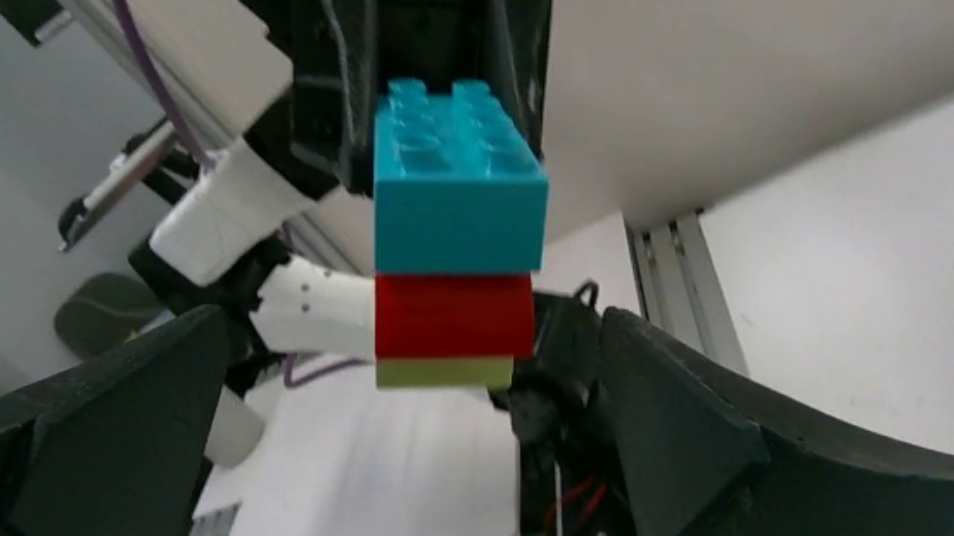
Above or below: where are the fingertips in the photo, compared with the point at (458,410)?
above
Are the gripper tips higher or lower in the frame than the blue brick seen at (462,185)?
lower
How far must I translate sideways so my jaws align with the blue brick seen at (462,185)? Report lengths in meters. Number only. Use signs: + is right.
0.010
